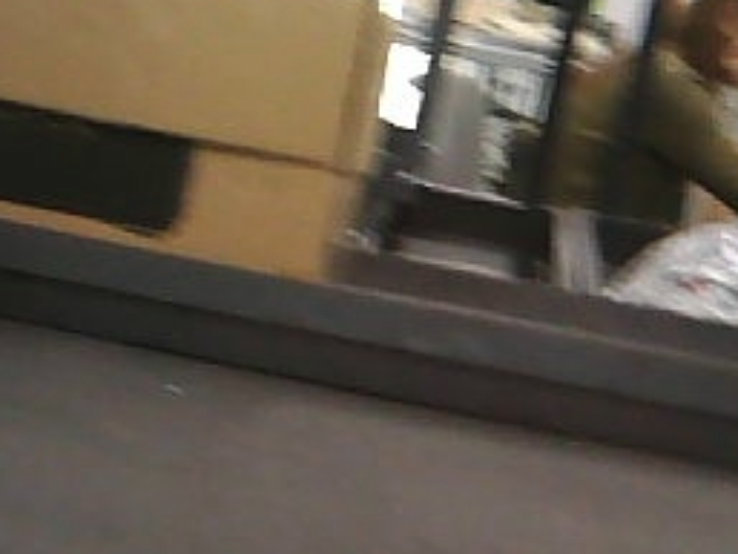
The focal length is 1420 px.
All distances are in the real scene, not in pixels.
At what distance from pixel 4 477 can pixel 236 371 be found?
0.28m

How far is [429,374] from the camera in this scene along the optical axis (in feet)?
3.51

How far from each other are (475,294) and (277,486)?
18.19 inches

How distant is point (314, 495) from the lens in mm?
882

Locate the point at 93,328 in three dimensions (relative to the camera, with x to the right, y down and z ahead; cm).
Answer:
(-21.3, 4.0, 109.8)

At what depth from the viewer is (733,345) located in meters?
1.30

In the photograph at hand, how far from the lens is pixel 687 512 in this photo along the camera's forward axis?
3.147 feet

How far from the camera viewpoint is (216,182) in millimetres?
1079

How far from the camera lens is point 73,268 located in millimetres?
1081

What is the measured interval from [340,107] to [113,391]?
10.62 inches

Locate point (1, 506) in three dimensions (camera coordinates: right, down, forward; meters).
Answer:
(-0.206, 0.129, 0.795)

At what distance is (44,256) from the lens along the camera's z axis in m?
1.08

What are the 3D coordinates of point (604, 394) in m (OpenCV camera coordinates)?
(0.176, 0.088, 1.056)

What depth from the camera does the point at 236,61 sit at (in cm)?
106.1

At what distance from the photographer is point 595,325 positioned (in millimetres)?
1302
